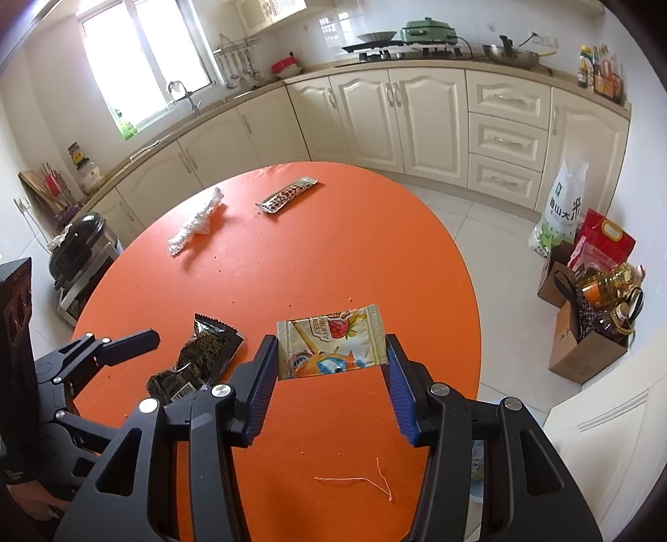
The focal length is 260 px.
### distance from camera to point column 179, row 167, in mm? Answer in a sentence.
The depth of point column 179, row 167 is 1238 mm.

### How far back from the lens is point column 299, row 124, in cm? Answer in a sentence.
From the lens, point column 299, row 124 is about 175.9 cm away.

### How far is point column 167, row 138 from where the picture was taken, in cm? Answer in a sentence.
Seen from the camera, point column 167, row 138 lies at a depth of 109.6 cm.

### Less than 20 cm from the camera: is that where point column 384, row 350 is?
Yes

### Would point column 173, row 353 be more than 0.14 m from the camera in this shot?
Yes

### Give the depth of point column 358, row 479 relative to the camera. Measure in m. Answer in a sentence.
Point column 358, row 479 lies at roughly 0.109 m from the camera.

